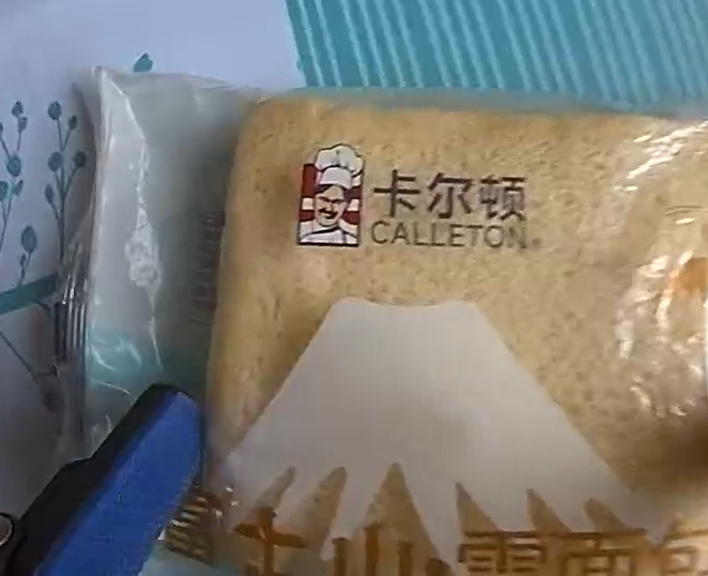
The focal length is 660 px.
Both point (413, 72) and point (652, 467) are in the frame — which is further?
point (413, 72)

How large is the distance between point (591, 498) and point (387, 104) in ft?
0.258

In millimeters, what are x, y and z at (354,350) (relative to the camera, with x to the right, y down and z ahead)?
(0, 10, 106)

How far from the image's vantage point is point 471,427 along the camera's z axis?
103 millimetres

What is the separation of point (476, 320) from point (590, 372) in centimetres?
2.1

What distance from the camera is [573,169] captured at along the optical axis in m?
0.111

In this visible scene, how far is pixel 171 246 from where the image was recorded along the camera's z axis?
4.96 inches

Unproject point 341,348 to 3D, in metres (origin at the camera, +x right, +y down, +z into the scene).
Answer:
(-0.002, 0.010, 0.106)

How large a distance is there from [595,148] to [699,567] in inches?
3.12

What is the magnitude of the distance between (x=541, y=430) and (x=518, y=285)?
24 millimetres

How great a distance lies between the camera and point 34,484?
0.512ft

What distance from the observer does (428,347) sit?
0.345 ft

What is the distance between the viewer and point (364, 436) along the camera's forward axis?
104mm

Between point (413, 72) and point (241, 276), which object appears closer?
point (241, 276)

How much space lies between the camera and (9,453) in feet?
0.512

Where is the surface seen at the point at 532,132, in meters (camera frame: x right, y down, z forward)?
(0.032, -0.028, 0.113)

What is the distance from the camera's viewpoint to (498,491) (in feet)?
0.332

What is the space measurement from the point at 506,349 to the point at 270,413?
4.0 cm

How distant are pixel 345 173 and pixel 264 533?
0.063 metres

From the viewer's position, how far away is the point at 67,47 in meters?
0.143

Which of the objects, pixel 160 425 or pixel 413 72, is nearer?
pixel 160 425
